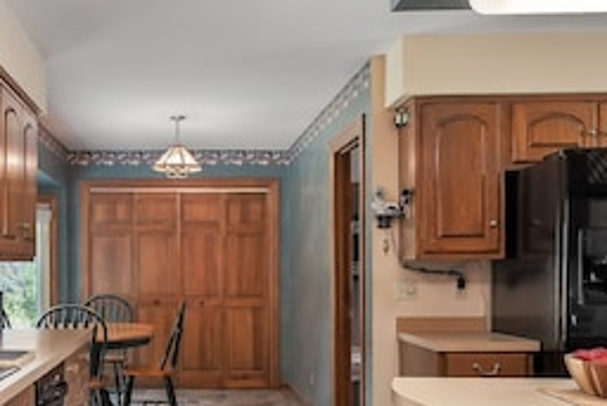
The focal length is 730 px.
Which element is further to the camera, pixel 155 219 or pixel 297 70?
pixel 155 219

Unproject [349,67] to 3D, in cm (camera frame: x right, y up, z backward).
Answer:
(26, 83, -471)

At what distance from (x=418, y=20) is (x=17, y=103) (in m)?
2.09

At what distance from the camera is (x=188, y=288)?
7.42 meters

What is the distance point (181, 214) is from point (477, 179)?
4.00 metres

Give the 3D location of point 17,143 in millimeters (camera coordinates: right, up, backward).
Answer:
(-1486, 306, -3642)

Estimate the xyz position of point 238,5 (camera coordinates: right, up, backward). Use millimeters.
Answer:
(-328, 922, -3537)

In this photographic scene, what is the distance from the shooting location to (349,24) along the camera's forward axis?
3910 mm

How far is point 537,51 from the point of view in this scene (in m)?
4.21

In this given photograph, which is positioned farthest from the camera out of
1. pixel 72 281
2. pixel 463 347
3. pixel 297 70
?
pixel 72 281

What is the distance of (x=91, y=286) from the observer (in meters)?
7.22

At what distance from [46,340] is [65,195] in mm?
4014

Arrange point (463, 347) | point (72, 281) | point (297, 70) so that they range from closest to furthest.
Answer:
point (463, 347) < point (297, 70) < point (72, 281)

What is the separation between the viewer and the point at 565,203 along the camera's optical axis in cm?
352

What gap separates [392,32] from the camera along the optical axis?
13.3 ft

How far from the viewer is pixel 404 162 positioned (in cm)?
427

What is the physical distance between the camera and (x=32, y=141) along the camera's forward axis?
4.02m

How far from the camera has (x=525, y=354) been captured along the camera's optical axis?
371cm

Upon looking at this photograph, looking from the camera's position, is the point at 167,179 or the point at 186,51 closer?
the point at 186,51

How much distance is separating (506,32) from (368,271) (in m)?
1.50

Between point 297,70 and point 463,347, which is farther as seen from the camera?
point 297,70

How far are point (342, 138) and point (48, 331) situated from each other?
2.40m

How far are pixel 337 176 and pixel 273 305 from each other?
2.43m
